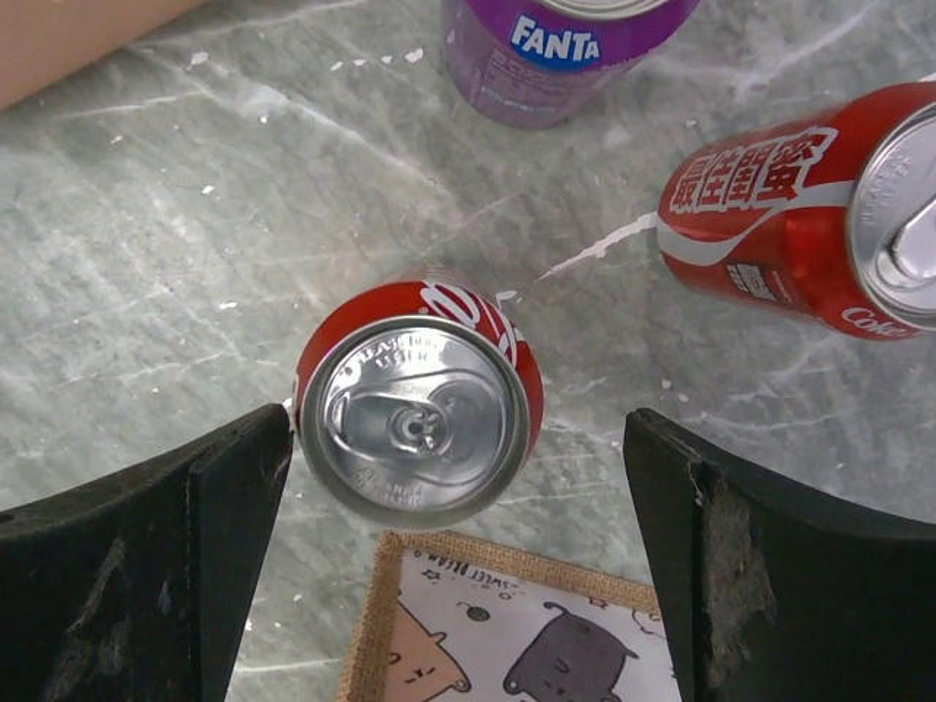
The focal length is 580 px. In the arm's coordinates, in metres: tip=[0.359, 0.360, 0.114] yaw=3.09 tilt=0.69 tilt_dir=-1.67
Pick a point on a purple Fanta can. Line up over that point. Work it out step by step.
Purple Fanta can: at (528, 59)
Going straight down, the gripper lands at: (467, 411)
Gap right in the picture ≈ 0.015 m
Gap up in the picture ≈ 0.086 m
Picture right, in the arm's axes = (cos(yaw), sin(yaw)) = (cos(3.09), sin(3.09)) = (-0.999, 0.052)
Picture up, in the arm's axes = (-sin(yaw), cos(yaw)) = (-0.052, -0.999)
Move = gap right × picture right + gap up × picture up = 0.015 × (-0.999, 0.052) + 0.086 × (-0.052, -0.999) = (-0.019, -0.085) m
Goal = tip + move = (0.359, 0.360) + (-0.019, -0.085) = (0.340, 0.275) m
Length of the move = √((-0.019)² + (-0.085)²) = 0.087 m
Lined up before the move (within 0.02 m)? 0.087 ≥ 0.02, so no
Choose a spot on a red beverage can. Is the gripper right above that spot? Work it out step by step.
Red beverage can: at (417, 417)
Going straight down, the gripper lands at: (467, 411)
Gap right in the picture ≈ -0.011 m
Gap up in the picture ≈ 0.003 m
Picture right, in the arm's axes = (cos(yaw), sin(yaw)) = (cos(3.09), sin(3.09)) = (-0.999, 0.052)
Picture up, in the arm's axes = (-sin(yaw), cos(yaw)) = (-0.052, -0.999)
Move = gap right × picture right + gap up × picture up = -0.011 × (-0.999, 0.052) + 0.003 × (-0.052, -0.999) = (0.011, -0.004) m
Goal = tip + move = (0.359, 0.360) + (0.011, -0.004) = (0.370, 0.356) m
Length of the move = √(0.011² + (-0.004)²) = 0.012 m
Lined up (within 0.02 m)? 0.012 < 0.02, so yes
